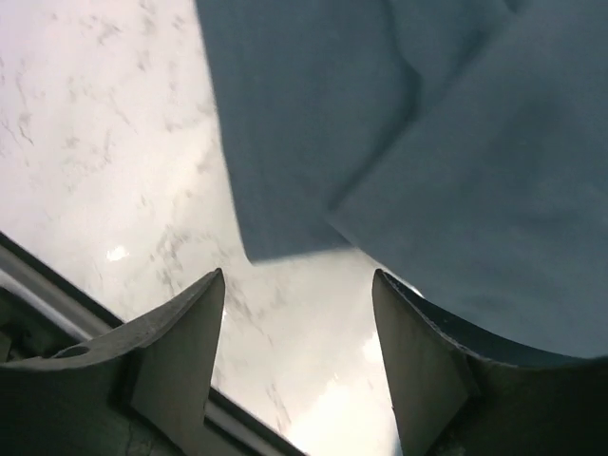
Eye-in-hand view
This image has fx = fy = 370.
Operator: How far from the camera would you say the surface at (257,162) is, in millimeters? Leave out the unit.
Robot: 217
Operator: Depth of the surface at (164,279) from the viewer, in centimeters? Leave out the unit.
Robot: 25.9
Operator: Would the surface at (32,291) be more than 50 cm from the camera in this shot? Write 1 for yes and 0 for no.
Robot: 0
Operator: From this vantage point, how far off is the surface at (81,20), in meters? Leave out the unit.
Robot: 0.224
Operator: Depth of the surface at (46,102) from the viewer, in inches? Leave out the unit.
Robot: 9.7
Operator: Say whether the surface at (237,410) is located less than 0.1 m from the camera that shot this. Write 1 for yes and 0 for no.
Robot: 0
